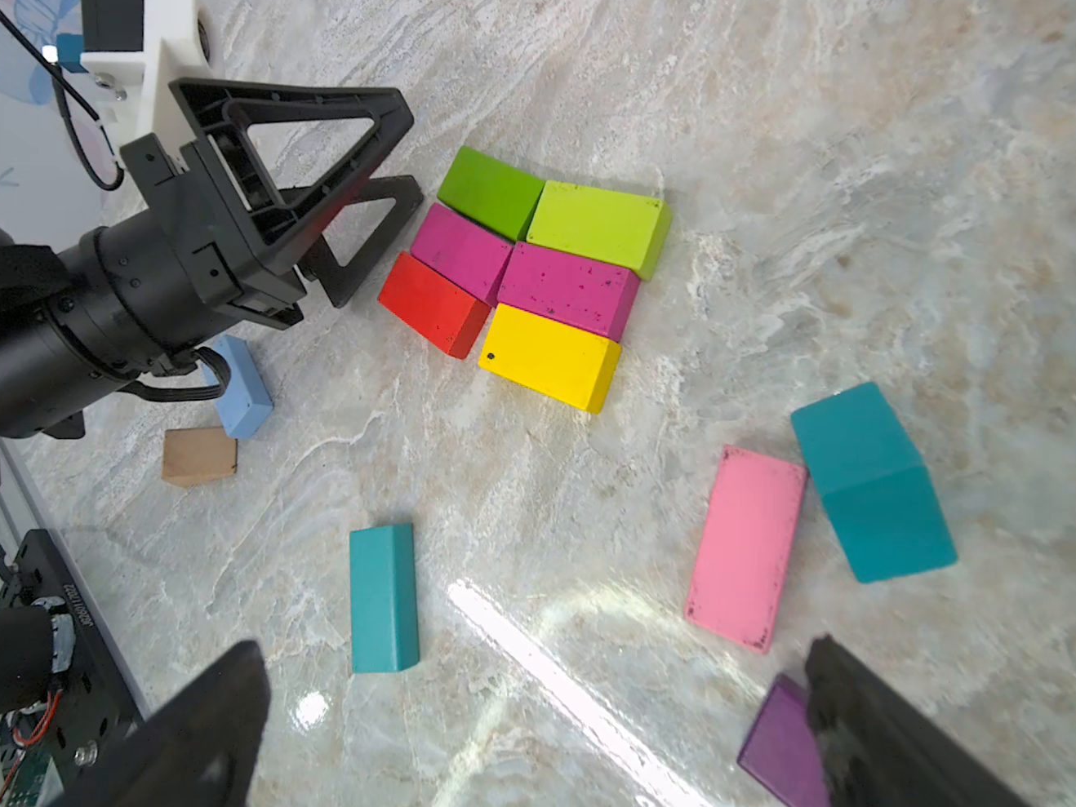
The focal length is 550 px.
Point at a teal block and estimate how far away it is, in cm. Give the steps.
Pixel: (385, 644)
Edges: (351, 600), (414, 597)
Size in pixels = √((414 − 351)² + (600 − 597)²) = 63 px
Real size ≈ 3.1 cm
Depth = focal length × real size / size in pixels = 550 × 3.1 / 63 = 27.1 cm
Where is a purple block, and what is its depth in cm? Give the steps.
Pixel: (456, 246)
Edges: (449, 279), (479, 225)
Size in pixels = √((479 − 449)² + (279 − 225)²) = 62 px
Real size ≈ 2.9 cm
Depth = focal length × real size / size in pixels = 550 × 2.9 / 62 = 25.7 cm
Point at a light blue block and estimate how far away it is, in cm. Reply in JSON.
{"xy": [864, 460], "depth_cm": 17.1}
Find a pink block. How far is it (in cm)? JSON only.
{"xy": [755, 501], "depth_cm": 19.1}
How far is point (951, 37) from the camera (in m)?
0.205
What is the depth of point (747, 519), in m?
0.191
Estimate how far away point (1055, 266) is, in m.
0.178
